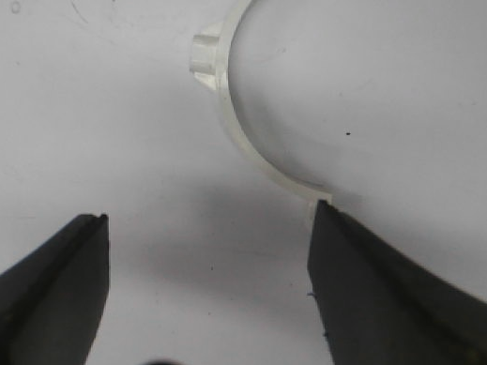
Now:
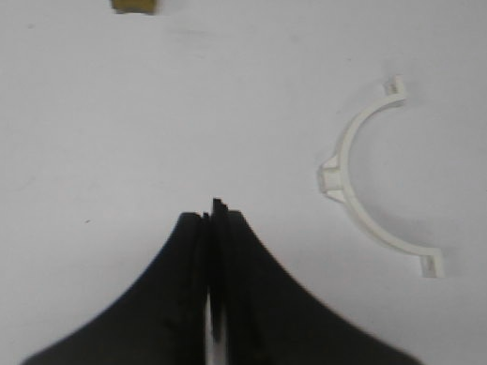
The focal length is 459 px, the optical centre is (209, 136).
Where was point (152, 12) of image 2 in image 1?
out of view
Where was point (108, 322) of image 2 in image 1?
on the gripper
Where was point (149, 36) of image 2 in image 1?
out of view
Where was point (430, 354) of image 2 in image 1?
out of view
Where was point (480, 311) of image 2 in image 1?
out of view
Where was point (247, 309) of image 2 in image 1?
on the gripper
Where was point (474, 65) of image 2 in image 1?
out of view
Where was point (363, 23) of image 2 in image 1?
out of view
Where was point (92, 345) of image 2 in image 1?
on the gripper
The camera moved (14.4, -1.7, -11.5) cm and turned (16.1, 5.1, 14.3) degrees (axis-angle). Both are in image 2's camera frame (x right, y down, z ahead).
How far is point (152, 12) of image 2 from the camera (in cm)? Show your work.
Same point in image 1: out of view, so can't triangulate
Depth ≈ 38.4 cm
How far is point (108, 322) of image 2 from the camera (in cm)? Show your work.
Same point in image 1: it moves with the camera, so can't triangulate
Depth ≈ 6.9 cm
